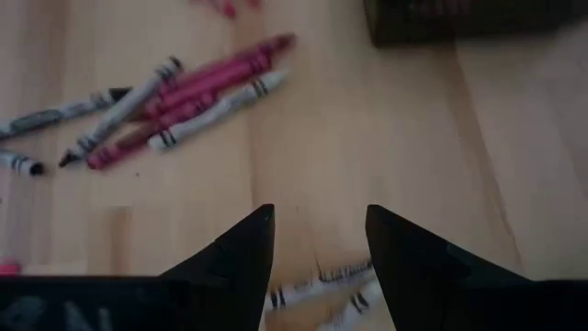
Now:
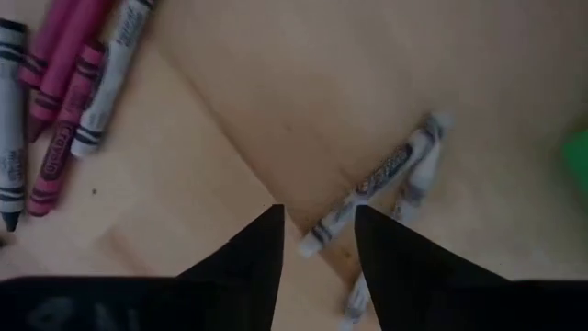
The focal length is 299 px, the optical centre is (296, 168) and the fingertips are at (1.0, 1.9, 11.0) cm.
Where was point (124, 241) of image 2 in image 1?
[128, 225]
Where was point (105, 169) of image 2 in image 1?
[158, 165]
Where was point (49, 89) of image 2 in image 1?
[168, 101]
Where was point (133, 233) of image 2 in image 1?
[139, 220]
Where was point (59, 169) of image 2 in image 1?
[131, 146]
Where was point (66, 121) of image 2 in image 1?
[161, 122]
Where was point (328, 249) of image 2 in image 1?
[275, 316]
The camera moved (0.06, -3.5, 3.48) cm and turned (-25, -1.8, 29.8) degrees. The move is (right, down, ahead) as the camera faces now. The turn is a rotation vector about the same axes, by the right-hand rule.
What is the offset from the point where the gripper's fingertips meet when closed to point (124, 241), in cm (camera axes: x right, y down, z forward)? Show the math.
Match in image 1: (128, 225)
Lens distortion: small
Corrected for the turn = (128, 225) rotated by (25, 1.8, -29.8) degrees = (162, 169)
Shift in y = 169 - 241 = -72 px
Pixels from centre = 169 - 168 = 1 px
Depth = (focal length · move down - pixels from centre · move ahead) / shift = (299 · (-3.5) - 1 · 3.48) / (-72) = (-1046.5 - 3.48) / (-72) = -1049.98 / (-72) = 14.6 cm
Right of the camera = (x - centre x) · depth / focal length = (124 - 296) · 14.6 / 299 = -8.4 cm
Down from the camera = (y - centre y) · depth / focal length = (241 - 168) · 14.6 / 299 = 3.6 cm
Offset = (right, down, depth) - fingertips = (-8.4, 3.6, 14.6) - (1.0, 1.9, 11.0) = (-9.4, 1.7, 3.6) cm
Between the fingers? no
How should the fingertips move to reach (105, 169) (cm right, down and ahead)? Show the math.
Match in image 1: (158, 165)
Lens distortion: small
Corrected for the turn = (158, 165) rotated by (25, 1.8, -29.8) degrees = (146, 106)
Shift in y = 106 - 169 = -63 px
Pixels from centre = 106 - 168 = -62 px
Depth = (focal length · move down - pixels from centre · move ahead) / shift = (299 · (-3.5) - (-62) · 3.48) / (-63) = (-1046.5 - (-215.76)) / (-63) = -830.74 / (-63) = 13.2 cm
Right of the camera = (x - centre x) · depth / focal length = (105 - 296) · 13.2 / 299 = -8.4 cm
Down from the camera = (y - centre y) · depth / focal length = (169 - 168) · 13.2 / 299 = 0.0 cm
Offset = (right, down, depth) - fingertips = (-8.4, 0.0, 13.2) - (1.0, 1.9, 11.0) = (-9.4, -1.9, 2.2) cm
Between the fingers? no
